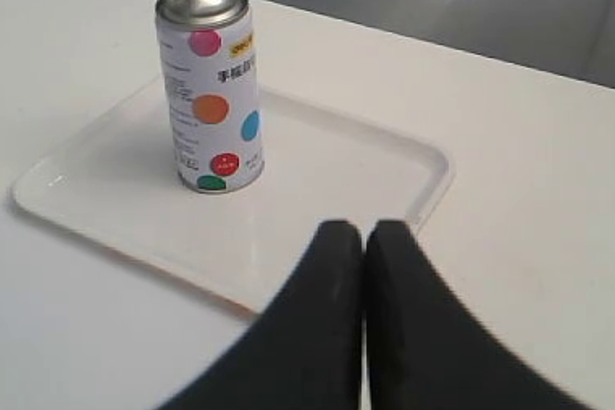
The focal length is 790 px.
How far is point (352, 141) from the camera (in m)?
0.598
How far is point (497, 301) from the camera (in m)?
0.478
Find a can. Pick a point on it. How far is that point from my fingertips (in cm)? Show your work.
Where the fingertips would meet: pixel (362, 324), depth ≈ 12.0 cm
Can: pixel (204, 21), depth ≈ 46.0 cm
Ahead = object depth - fingertip depth = 46.0 - 12.0 = 34.0 cm
Right of the fingertips ≈ -8.7 cm
Down from the fingertips ≈ -7.9 cm
Distance = √(ahead² + right² + down²) = √(34.0² + (-8.7)² + (-7.9)²) = 36.0 cm
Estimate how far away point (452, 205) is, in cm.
54.6
